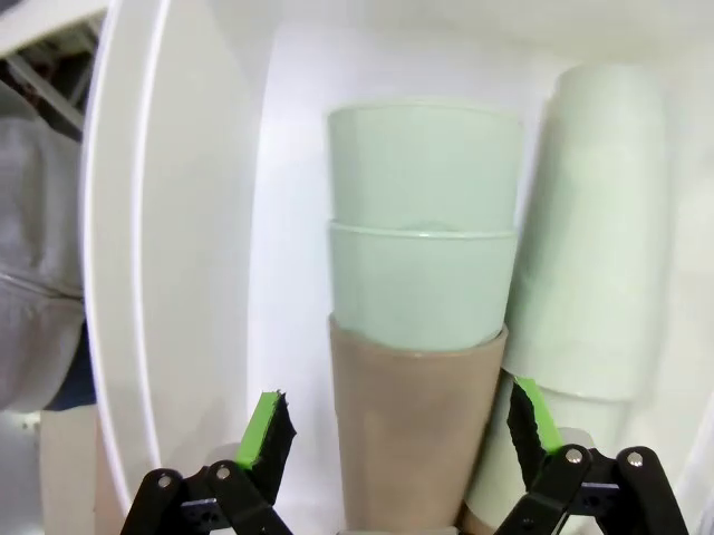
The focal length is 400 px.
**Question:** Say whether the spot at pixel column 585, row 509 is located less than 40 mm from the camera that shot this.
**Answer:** no

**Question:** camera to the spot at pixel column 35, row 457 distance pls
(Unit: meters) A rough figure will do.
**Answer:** I'd estimate 1.19 m.

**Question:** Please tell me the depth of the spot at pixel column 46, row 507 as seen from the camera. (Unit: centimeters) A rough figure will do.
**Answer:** That's 112 cm.

